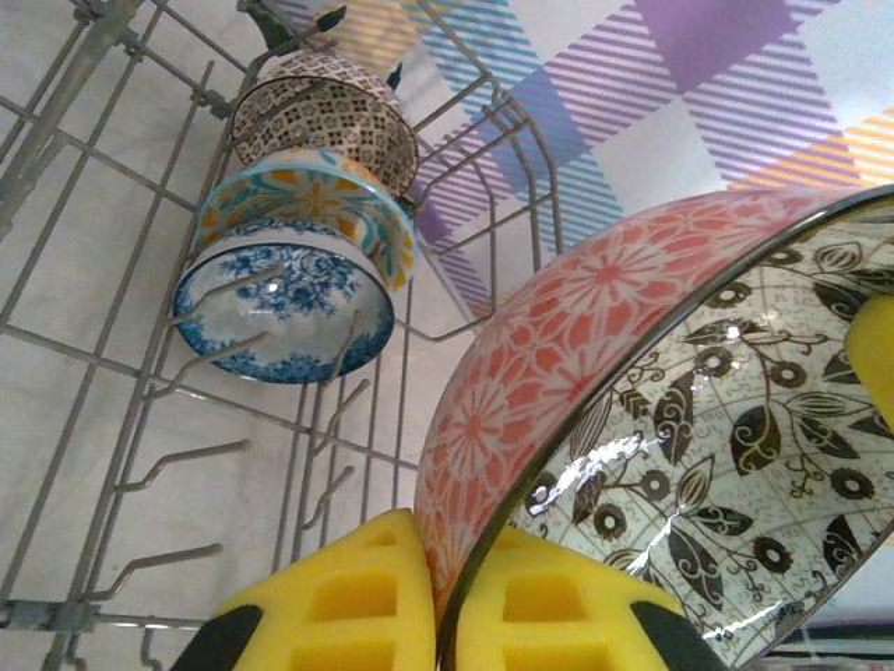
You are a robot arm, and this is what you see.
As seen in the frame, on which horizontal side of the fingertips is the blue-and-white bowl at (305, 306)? left
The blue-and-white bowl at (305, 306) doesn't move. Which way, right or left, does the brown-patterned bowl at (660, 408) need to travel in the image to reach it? left
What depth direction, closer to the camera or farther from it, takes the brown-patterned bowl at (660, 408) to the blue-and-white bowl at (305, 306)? farther
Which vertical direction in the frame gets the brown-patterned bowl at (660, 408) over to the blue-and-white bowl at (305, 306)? up
